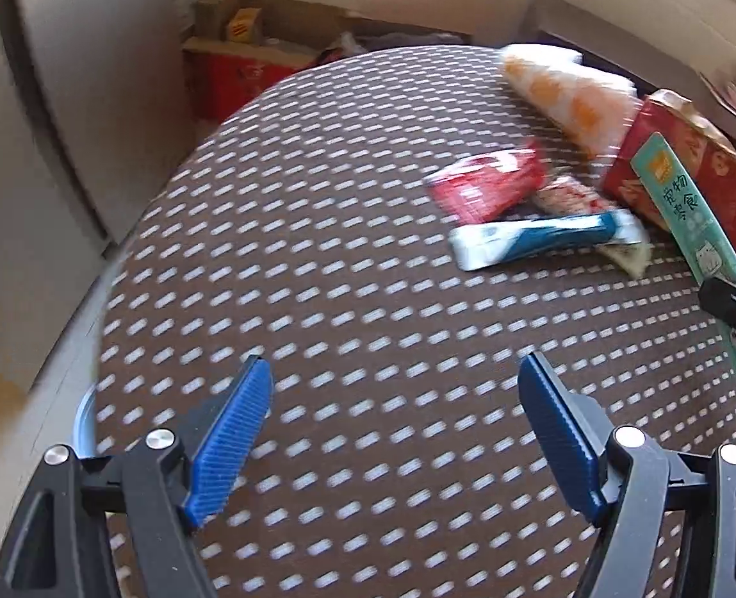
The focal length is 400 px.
Q1. Between the point at (396, 348) and the point at (120, 58), which is at greater depth?
A1. the point at (120, 58)

Q2. how far between the point at (276, 256) and the point at (120, 58)
Report lengths in m.
A2. roughly 0.891 m

Q3. The point at (396, 348) is how far from the point at (275, 160)? Report lengths in m.
A3. roughly 0.114 m

Q4. does the point at (131, 34) sit closer to the lens than the point at (276, 256) does
Yes or no?
A4. no

Q5. what is distance of the point at (275, 160) to the camera
Report lengths in m.
A5. roughly 0.192 m

